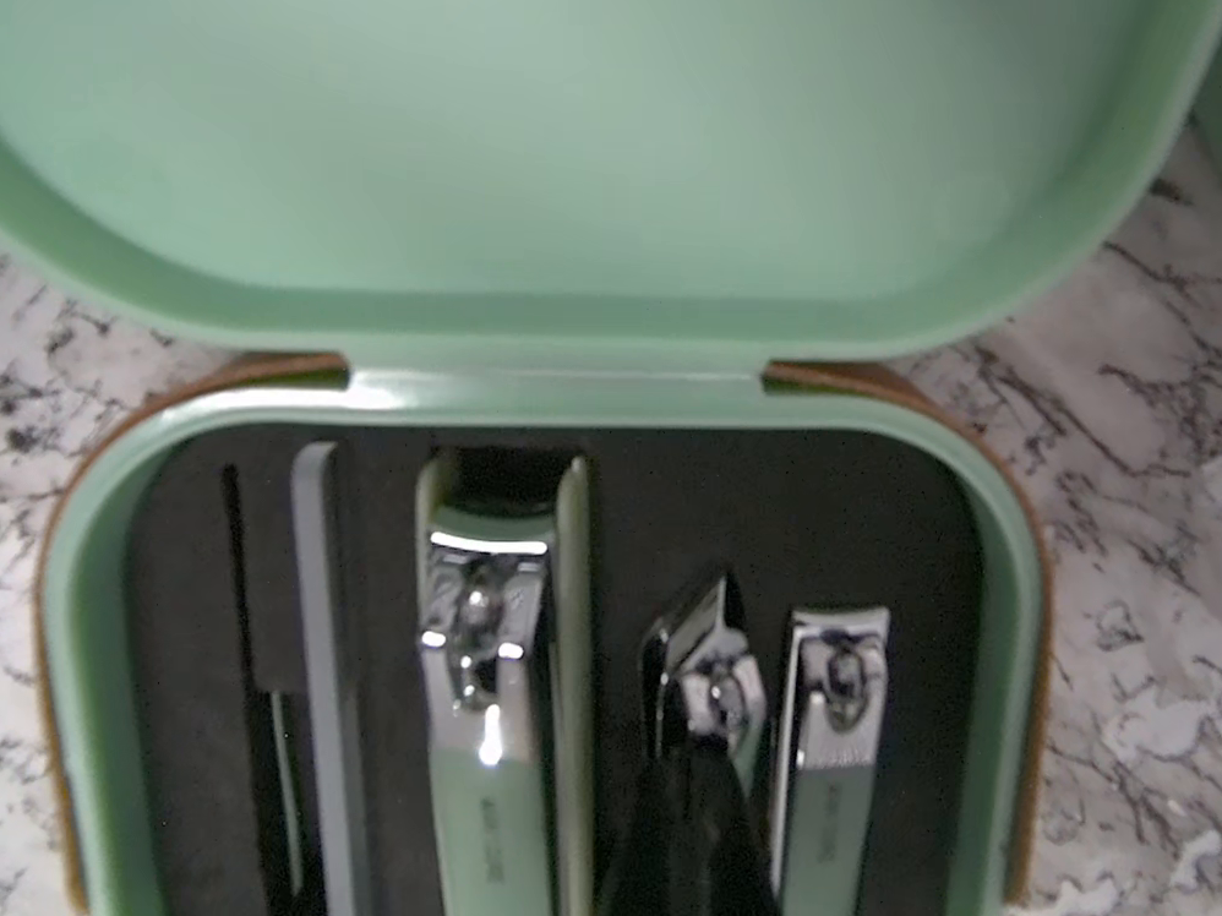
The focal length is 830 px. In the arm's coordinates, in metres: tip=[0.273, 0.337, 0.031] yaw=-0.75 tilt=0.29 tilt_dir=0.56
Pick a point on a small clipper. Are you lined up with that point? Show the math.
Small clipper: pixel (830, 721)
Where the gripper would land: (686, 708)
Offset right in the picture ~ 0.016 m
Offset up in the picture ~ 0.008 m
Picture right, in the arm's axes = (cos(yaw), sin(yaw)) = (cos(-0.75), sin(-0.75)) = (0.732, -0.682)
Picture up, in the arm's axes = (-sin(yaw), cos(yaw)) = (0.682, 0.732)
Move = offset right * picture right + offset up * picture up = 0.016 * (0.732, -0.682) + 0.008 * (0.682, 0.732) = (0.017, -0.005) m
Target = tip + move = (0.273, 0.337) + (0.017, -0.005) = (0.290, 0.332) m
Length of the move = sqrt(0.017**2 + (-0.005)**2) = 0.018 m
Lined up (within 0.02 m)? 0.018 < 0.02, so yes
